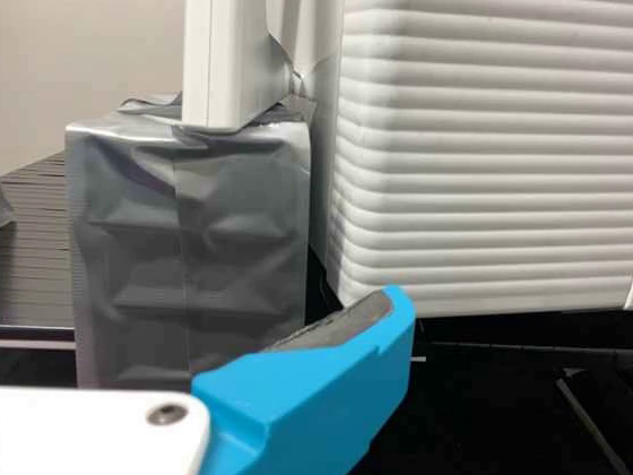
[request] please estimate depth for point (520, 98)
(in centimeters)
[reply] 17.1 cm, roughly.
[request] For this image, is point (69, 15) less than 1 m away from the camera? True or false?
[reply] True
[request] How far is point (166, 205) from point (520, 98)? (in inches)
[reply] About 5.3 in, straight-line.
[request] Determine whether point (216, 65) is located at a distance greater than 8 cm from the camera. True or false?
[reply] True
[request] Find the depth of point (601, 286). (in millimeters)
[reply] Its depth is about 206 mm.
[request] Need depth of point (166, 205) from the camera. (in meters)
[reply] About 0.188 m from the camera.
